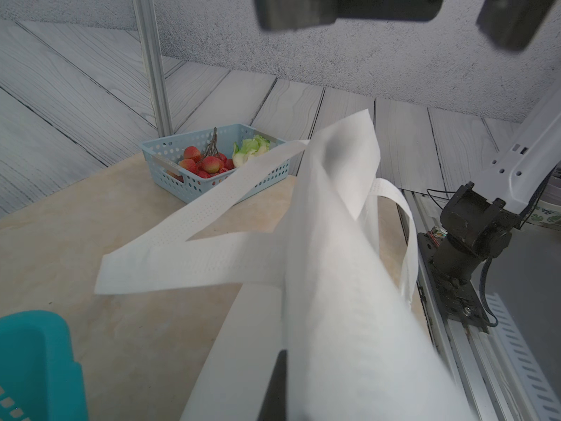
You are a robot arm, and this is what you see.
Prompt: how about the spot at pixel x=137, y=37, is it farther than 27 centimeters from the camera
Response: yes

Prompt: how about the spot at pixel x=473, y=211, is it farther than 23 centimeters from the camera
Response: yes

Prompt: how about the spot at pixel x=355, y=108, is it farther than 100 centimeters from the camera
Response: no

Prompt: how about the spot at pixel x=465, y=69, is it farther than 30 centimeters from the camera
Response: yes

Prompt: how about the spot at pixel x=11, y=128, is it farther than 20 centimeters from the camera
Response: yes

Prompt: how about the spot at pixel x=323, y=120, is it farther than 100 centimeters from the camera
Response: no

